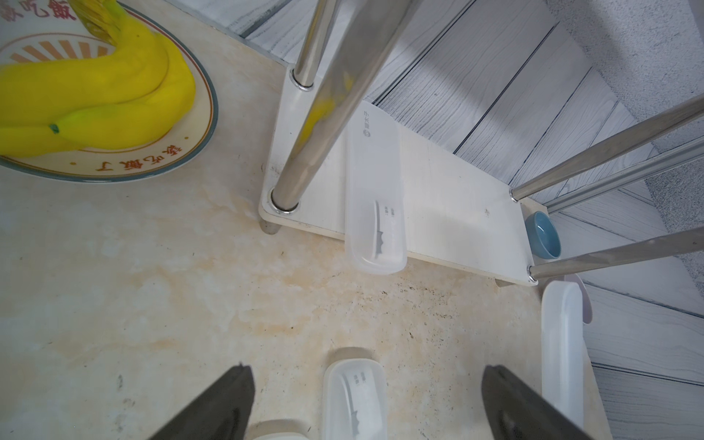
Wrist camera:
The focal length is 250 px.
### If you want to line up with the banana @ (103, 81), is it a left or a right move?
left

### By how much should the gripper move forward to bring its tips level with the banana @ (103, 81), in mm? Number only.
154

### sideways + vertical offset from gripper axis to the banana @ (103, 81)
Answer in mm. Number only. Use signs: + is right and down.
(-194, -100)

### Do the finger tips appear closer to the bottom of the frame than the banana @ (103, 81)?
yes

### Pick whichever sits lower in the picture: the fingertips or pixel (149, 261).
the fingertips

